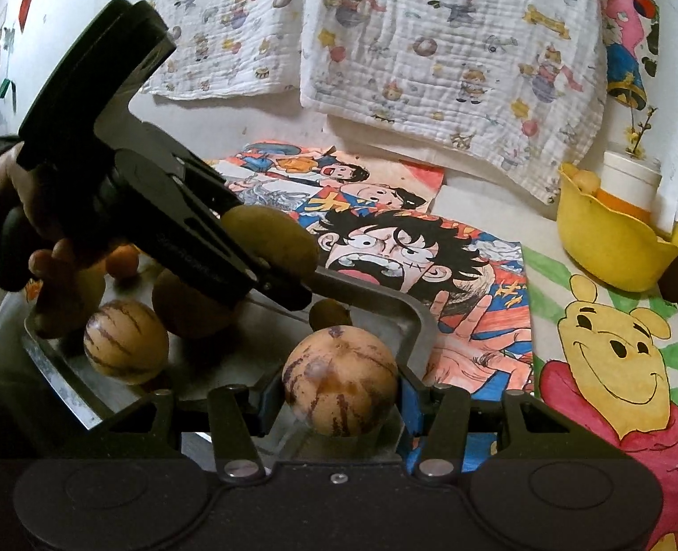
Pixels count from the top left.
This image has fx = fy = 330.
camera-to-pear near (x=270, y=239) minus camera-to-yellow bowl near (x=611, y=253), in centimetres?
-8.6 cm
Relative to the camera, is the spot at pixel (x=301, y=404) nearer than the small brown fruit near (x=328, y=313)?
yes
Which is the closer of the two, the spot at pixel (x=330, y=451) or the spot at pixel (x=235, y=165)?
the spot at pixel (x=330, y=451)
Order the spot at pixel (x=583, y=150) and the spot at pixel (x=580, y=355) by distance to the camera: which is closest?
the spot at pixel (x=580, y=355)
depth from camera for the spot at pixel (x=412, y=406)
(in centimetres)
10.0 cm
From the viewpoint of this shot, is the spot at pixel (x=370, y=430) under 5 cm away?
no
